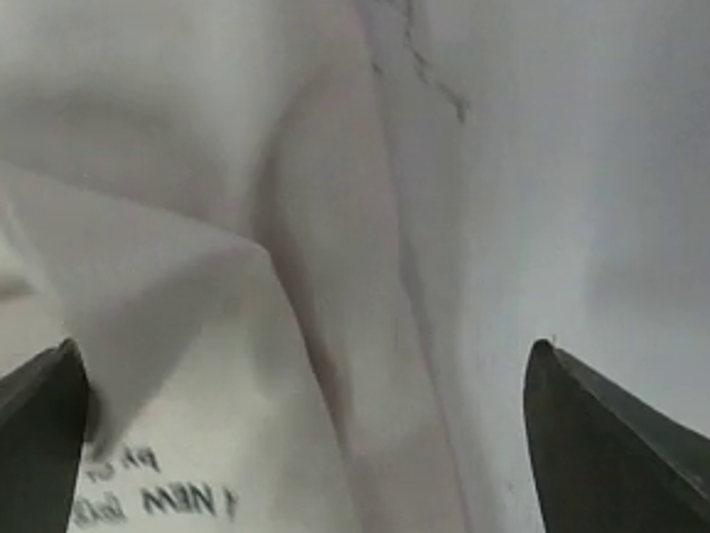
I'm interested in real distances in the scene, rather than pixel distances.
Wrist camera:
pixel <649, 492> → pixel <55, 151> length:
119 mm
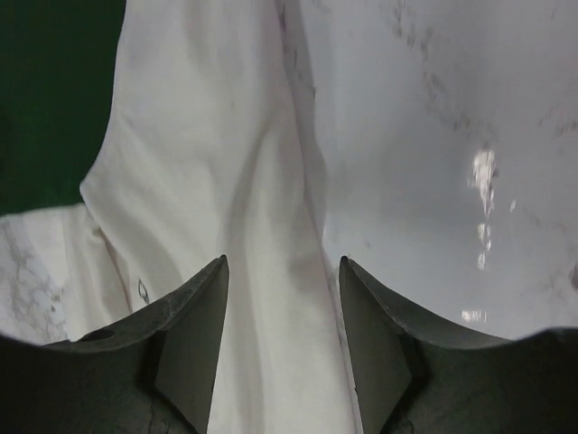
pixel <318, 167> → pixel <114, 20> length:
135 mm
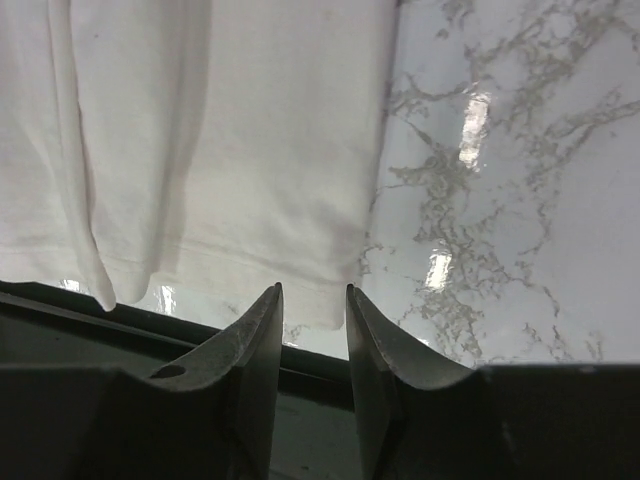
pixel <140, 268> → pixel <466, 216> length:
158 mm
